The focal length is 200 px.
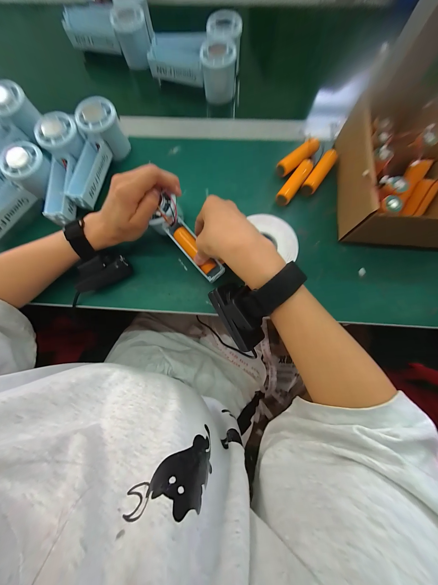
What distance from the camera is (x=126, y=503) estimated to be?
11.6 cm

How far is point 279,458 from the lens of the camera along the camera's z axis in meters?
0.170

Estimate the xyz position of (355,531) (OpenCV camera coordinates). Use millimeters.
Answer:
(68, 118, 100)

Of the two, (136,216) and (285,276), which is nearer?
(285,276)

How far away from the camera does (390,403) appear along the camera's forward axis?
0.147 m

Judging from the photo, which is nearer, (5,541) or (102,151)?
(5,541)

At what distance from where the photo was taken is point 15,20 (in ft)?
1.651

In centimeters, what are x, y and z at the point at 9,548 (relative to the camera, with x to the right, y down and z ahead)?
(-9.4, 11.5, 9.0)

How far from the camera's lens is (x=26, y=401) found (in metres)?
0.156

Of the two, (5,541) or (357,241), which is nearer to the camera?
(5,541)

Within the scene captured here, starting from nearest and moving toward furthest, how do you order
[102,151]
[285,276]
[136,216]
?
[285,276] < [136,216] < [102,151]

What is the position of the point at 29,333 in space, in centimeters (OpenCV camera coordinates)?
(-27.9, 6.0, 29.6)

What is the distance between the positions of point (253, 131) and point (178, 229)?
24.3 centimetres

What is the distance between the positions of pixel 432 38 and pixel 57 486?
517 millimetres

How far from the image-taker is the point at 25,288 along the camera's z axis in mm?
272

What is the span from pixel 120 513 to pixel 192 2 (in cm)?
83.5

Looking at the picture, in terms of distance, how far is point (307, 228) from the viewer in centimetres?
30.5

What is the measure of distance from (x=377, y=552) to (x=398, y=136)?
37.4cm

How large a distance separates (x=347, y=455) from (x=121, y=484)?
0.495 feet

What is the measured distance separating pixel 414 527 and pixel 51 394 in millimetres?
252

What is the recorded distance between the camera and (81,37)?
0.371 meters

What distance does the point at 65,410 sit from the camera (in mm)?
165

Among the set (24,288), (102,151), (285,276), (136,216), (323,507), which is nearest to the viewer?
(323,507)
